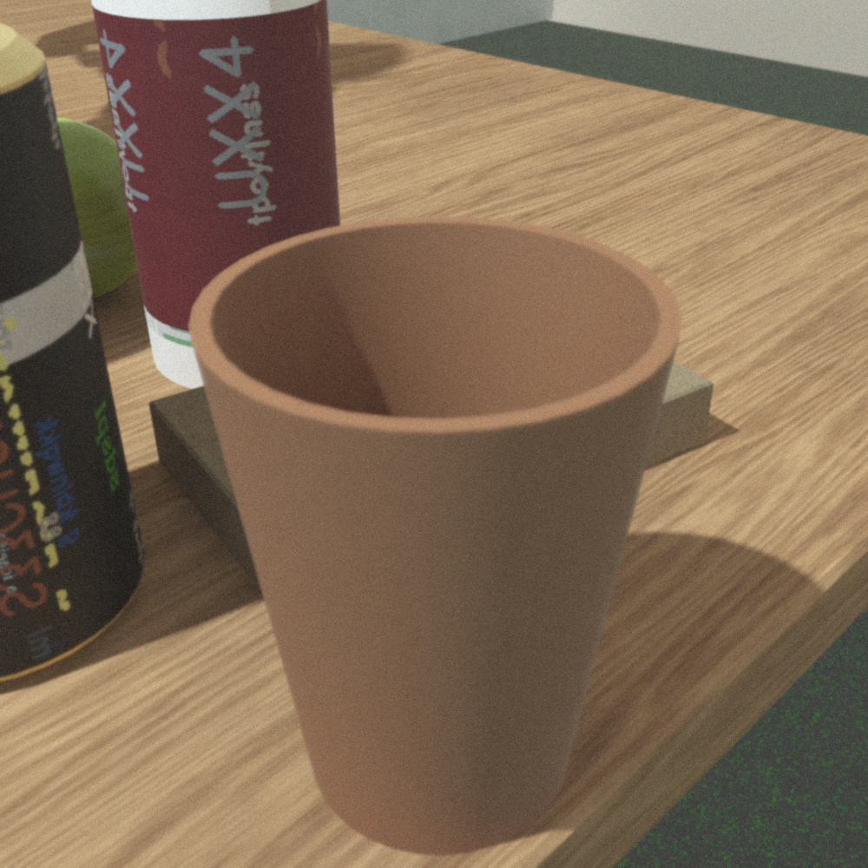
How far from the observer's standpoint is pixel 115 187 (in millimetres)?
348

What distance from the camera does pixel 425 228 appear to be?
0.595 feet

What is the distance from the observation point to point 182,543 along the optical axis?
0.258 metres

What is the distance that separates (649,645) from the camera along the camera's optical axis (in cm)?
22.6

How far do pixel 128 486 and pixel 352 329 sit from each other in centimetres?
7.6

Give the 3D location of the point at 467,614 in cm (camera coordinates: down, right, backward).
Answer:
(2.5, 0.5, -14.4)

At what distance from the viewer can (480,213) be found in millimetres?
450

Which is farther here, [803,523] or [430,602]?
[803,523]

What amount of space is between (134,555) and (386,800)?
0.299 feet

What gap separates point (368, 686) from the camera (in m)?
0.156

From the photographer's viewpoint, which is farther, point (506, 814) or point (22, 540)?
point (22, 540)

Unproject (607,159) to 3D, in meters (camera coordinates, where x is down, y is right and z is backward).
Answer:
(-0.135, 0.085, -0.511)

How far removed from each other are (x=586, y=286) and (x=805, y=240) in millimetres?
282

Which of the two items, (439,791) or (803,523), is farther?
(803,523)

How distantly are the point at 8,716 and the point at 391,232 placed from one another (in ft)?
0.410

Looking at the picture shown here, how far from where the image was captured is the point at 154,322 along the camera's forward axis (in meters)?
0.321

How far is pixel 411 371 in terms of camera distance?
0.192m
